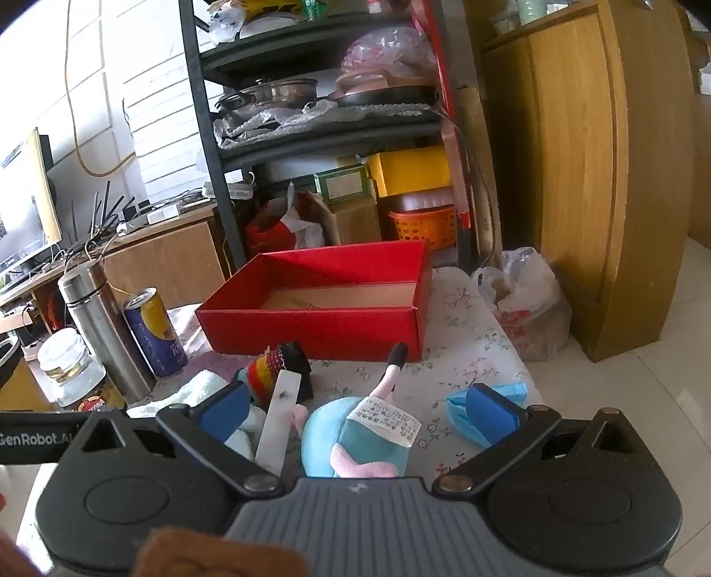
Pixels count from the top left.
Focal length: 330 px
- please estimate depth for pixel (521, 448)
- 6 cm
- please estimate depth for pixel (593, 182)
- 51 cm
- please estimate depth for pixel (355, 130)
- 64 cm
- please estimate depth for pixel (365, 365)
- 35 cm
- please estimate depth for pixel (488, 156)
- 67 cm
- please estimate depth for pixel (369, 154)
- 93 cm
